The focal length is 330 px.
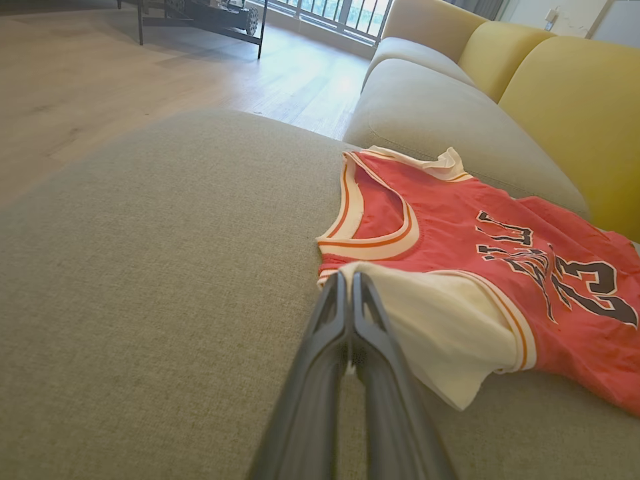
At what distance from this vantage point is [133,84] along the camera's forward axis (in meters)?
1.27

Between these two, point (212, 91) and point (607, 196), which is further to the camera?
point (212, 91)

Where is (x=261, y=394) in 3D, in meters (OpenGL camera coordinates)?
(-0.030, -0.078, -0.170)

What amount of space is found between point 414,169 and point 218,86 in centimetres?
137.3

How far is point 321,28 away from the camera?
294.6 cm

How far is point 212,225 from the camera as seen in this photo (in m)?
0.25

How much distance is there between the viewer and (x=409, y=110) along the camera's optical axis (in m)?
0.74

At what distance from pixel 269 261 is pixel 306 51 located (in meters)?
2.64

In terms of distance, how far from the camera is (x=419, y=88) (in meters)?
0.97

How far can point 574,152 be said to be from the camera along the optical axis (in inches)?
30.79

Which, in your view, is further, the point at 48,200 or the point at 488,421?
the point at 48,200

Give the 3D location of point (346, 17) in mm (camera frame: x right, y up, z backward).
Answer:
(240, 2097, -2961)

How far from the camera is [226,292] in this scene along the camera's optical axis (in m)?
0.20

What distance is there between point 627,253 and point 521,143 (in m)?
0.60

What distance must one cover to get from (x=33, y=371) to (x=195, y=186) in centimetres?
16.6

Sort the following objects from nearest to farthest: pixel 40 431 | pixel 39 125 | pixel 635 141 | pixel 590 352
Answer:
pixel 40 431 → pixel 590 352 → pixel 635 141 → pixel 39 125

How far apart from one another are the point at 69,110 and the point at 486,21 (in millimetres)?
2334

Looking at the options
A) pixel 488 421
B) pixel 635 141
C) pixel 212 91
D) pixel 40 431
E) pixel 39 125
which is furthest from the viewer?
pixel 212 91

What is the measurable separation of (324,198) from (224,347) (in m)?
0.17

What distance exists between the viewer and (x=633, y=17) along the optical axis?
1.07 m

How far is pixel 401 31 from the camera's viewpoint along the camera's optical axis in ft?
7.25

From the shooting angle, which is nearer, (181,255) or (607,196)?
(181,255)

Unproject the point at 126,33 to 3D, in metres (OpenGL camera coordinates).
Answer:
(-1.004, 1.069, -1.686)
